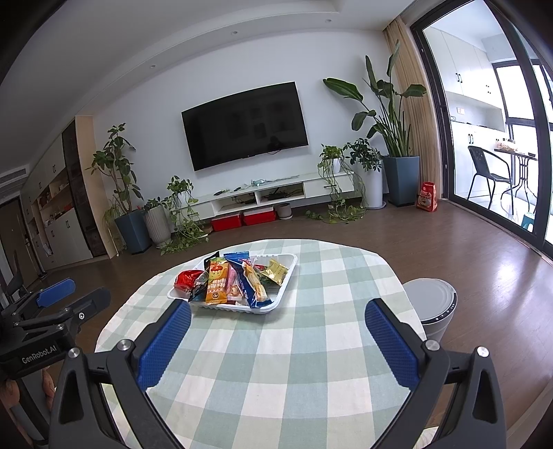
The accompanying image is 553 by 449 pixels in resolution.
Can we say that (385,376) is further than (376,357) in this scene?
No

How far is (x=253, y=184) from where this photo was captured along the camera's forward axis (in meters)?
2.21

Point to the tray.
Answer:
(276, 299)

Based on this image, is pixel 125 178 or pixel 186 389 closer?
pixel 186 389

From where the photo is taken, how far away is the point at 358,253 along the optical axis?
0.49 meters

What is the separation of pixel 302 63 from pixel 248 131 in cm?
104.3

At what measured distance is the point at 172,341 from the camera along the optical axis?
3.27 inches

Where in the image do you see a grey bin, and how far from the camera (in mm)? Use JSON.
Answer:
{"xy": [430, 307], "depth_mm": 432}

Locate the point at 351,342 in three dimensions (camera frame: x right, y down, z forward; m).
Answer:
(0.107, 0.149, 0.268)

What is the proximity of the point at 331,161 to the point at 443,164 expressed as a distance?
140.1cm

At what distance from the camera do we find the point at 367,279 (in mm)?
390

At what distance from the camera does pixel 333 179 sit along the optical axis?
1952mm

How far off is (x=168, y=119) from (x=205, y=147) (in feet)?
2.16

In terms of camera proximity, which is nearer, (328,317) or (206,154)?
(328,317)

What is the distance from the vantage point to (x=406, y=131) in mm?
1806

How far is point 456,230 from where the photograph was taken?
129.5 centimetres

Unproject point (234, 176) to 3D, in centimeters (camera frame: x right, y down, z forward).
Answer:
(-48.6, -71.3, 229.7)

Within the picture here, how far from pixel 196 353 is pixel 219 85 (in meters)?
2.53

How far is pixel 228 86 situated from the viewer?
1869mm
